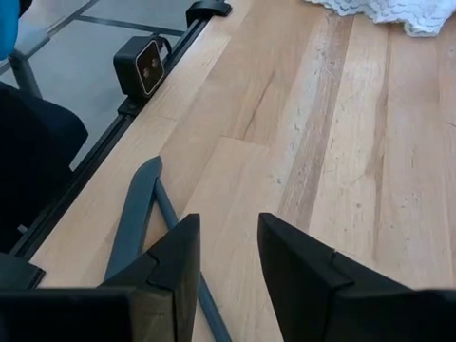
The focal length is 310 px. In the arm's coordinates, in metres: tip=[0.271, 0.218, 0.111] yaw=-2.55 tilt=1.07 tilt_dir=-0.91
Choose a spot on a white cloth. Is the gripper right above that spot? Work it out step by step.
White cloth: at (423, 14)
Where the gripper would land: (236, 316)
Offset right in the picture: about 0.251 m
Offset up in the picture: about 0.324 m
Picture right, in the arm's axes = (cos(yaw), sin(yaw)) = (cos(-2.55), sin(-2.55)) = (-0.830, -0.558)
Picture up, in the arm's axes = (-sin(yaw), cos(yaw)) = (0.558, -0.830)
Move = offset right * picture right + offset up * picture up = 0.251 * (-0.830, -0.558) + 0.324 * (0.558, -0.830) = (-0.028, -0.409) m
Goal = tip + move = (0.271, 0.218) + (-0.028, -0.409) = (0.243, -0.191) m
Length of the move = sqrt((-0.028)^2 + (-0.409)^2) = 0.410 m
Lined up (within 0.02 m)? 0.410 >= 0.02, so no
